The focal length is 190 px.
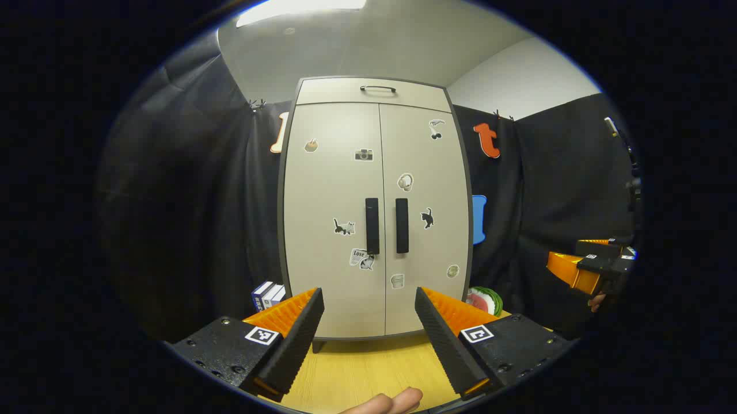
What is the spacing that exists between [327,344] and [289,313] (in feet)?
1.636

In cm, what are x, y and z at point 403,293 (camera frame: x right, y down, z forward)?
(8.6, 23.0, 39.5)

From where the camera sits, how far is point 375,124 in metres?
0.409

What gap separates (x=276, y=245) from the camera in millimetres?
771

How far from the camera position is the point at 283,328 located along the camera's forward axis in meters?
0.079

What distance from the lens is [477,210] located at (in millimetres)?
644

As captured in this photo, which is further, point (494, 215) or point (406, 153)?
point (494, 215)

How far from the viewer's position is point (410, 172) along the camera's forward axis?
41.0cm

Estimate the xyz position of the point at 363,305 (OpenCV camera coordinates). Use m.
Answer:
(-0.011, 0.260, 0.383)

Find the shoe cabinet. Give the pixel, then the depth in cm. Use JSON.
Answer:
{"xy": [377, 207], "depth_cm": 36.7}

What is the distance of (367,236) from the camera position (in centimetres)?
36.6

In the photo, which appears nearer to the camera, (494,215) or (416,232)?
(416,232)

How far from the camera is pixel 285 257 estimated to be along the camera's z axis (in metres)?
0.365

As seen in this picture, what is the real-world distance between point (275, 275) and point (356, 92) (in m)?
0.910

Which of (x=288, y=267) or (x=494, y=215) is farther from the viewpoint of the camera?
(x=494, y=215)

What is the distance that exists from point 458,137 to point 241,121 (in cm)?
102.8

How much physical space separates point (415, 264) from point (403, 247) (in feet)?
0.230

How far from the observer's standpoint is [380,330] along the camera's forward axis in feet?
1.263
